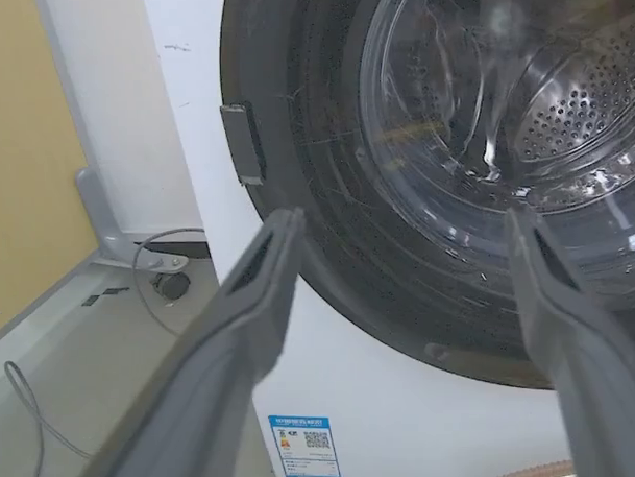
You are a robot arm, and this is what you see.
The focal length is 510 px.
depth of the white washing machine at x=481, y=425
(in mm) 528 mm
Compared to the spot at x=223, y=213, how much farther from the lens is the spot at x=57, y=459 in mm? 340 mm
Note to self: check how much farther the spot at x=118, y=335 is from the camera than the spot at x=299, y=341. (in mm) 511 mm
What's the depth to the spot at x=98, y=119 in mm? 1075 mm
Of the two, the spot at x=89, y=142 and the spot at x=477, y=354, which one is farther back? The spot at x=89, y=142
